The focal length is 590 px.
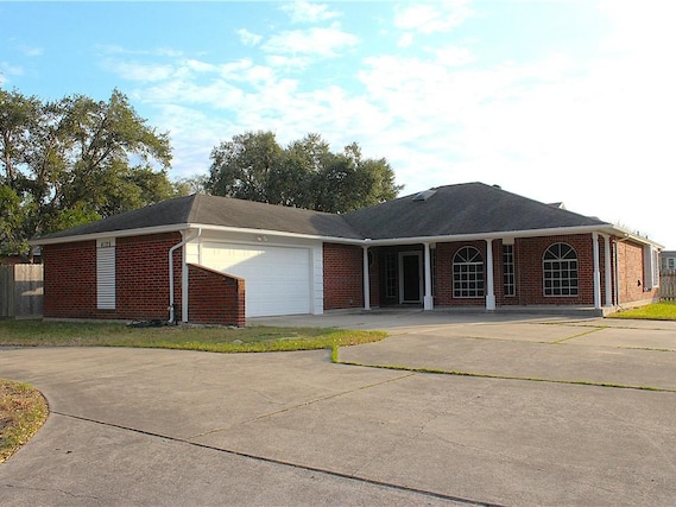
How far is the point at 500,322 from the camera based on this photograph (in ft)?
50.5

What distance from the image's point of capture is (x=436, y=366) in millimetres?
8384

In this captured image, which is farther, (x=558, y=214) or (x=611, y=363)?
(x=558, y=214)

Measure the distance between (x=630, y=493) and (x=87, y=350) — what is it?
10.00 metres

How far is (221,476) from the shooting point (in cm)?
420

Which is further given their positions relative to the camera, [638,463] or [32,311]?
[32,311]

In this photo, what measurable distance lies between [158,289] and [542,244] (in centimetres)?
1177

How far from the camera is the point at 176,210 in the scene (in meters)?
17.2

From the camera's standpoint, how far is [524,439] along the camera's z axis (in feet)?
15.9

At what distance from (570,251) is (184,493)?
16.7m

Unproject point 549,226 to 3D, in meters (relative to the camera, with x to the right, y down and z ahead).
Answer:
(6.37, -0.82, 17.68)

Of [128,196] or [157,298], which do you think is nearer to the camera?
[157,298]

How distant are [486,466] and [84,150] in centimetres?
3087

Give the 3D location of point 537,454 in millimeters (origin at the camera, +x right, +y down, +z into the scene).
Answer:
(1519, 1528, 4474)

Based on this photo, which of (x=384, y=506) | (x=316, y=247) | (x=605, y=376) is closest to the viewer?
(x=384, y=506)

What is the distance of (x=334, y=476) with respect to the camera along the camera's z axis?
163 inches

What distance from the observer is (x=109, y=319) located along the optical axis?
1742 centimetres

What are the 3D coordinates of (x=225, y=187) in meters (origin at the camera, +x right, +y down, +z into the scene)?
(-7.93, -4.68, 41.85)

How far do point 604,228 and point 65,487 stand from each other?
52.8 ft

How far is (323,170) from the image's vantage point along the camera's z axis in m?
39.6

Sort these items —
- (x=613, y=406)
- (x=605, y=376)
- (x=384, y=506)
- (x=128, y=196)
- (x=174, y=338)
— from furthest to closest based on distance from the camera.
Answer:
(x=128, y=196) → (x=174, y=338) → (x=605, y=376) → (x=613, y=406) → (x=384, y=506)

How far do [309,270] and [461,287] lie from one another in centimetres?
532

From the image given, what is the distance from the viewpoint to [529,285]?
1910 cm
